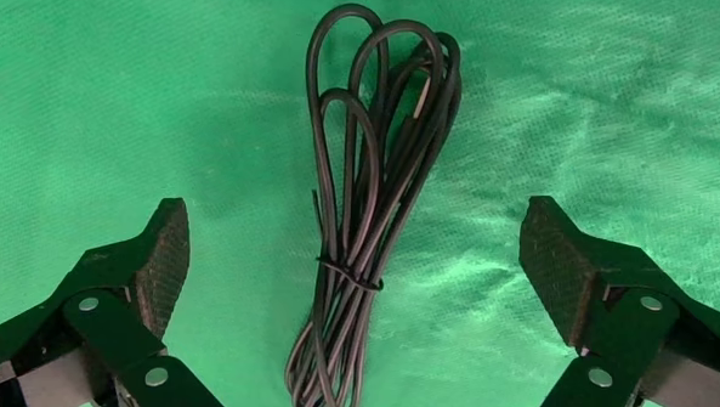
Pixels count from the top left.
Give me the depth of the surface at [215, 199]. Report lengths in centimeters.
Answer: 16.9 cm
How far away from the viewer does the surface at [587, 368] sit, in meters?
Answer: 0.086 m
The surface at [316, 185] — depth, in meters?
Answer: 0.168 m
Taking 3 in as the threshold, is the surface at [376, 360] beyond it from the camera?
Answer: Yes
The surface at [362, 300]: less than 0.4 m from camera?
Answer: Yes
